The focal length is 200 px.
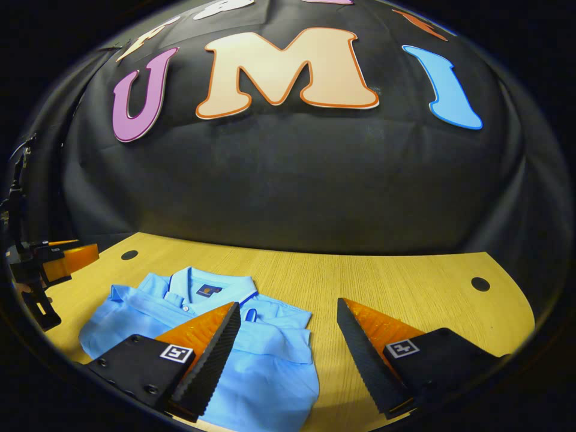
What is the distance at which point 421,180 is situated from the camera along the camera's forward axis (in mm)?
324

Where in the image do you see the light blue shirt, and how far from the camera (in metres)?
[240,354], 0.162 metres

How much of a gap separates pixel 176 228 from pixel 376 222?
1.616 ft

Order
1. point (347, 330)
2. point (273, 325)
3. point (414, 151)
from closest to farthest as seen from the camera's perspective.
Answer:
point (347, 330) < point (273, 325) < point (414, 151)

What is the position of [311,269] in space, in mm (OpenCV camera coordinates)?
(45, 118, 359)

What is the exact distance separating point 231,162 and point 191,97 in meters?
0.204

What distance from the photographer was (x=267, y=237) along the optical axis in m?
0.430

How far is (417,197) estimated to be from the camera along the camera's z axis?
13.33 inches

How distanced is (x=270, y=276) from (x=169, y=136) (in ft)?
1.349

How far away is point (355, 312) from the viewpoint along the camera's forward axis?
111mm

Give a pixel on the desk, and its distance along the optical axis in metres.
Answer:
(414, 288), 0.270 metres

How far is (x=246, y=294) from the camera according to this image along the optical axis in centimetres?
28.6

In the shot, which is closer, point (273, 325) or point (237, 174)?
point (273, 325)

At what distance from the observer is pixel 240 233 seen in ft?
1.427

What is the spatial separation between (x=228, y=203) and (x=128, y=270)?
0.318 metres

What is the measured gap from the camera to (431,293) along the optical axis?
0.812ft

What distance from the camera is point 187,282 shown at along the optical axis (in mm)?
305

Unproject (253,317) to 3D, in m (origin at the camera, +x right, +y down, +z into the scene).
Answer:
(-0.047, 0.157, 0.227)

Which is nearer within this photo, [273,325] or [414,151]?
[273,325]
